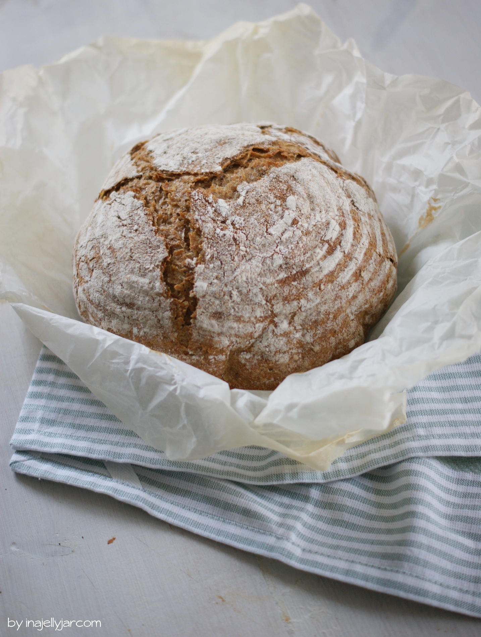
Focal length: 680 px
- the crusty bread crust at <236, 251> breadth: 21.0 cm
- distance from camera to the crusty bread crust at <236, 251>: 43.7 cm
